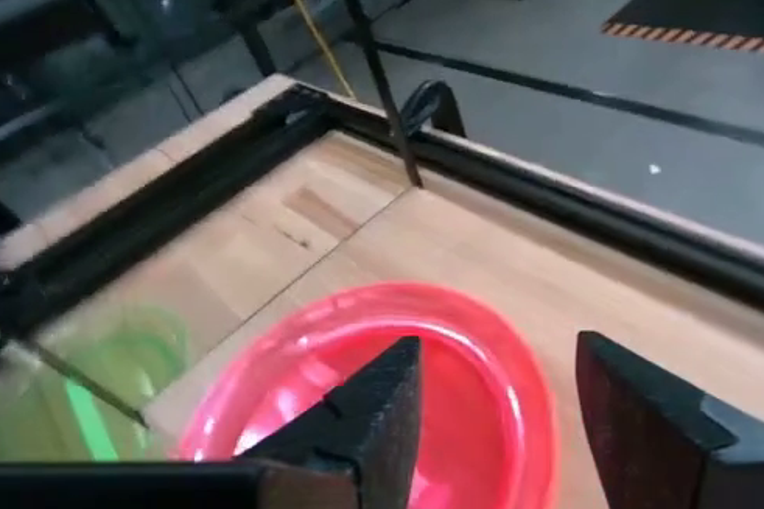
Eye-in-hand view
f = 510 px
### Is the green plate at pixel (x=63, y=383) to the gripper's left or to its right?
left

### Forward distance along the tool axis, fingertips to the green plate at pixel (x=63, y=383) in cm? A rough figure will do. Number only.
19

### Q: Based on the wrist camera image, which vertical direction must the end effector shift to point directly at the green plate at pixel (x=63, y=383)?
down

